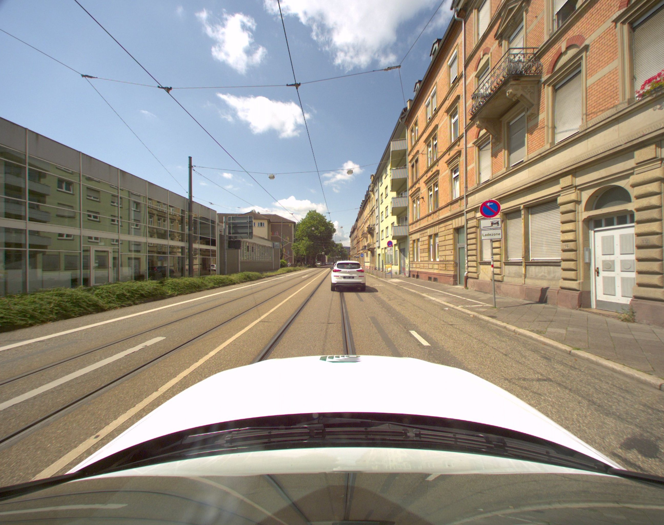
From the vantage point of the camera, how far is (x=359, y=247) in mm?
74143

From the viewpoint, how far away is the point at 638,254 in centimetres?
562

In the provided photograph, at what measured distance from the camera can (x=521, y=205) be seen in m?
9.26

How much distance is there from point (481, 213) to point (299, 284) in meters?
11.9

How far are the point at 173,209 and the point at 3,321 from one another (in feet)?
57.6

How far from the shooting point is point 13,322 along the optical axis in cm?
604

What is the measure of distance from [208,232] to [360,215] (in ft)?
165

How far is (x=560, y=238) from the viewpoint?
772 centimetres

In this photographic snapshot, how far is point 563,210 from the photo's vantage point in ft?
24.5

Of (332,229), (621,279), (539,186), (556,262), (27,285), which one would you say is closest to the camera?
(621,279)

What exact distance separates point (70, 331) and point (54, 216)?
24.3 m

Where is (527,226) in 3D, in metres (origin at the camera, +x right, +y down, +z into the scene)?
(7.07, -1.24, 9.19)

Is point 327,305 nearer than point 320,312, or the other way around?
point 320,312

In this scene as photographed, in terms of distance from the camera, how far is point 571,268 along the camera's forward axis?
731 cm

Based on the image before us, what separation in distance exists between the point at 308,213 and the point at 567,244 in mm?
70250

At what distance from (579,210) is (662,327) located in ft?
11.4

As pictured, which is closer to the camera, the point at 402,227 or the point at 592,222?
the point at 592,222

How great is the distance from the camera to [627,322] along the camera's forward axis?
5.60 m

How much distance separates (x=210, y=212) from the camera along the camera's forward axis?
25997 millimetres

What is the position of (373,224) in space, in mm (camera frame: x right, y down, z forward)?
(6786, -6691, 45751)

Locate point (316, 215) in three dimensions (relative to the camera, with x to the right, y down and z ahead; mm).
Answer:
(-5998, -13201, 74007)

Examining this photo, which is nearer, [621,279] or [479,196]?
[621,279]

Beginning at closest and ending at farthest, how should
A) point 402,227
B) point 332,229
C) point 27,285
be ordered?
1. point 27,285
2. point 402,227
3. point 332,229
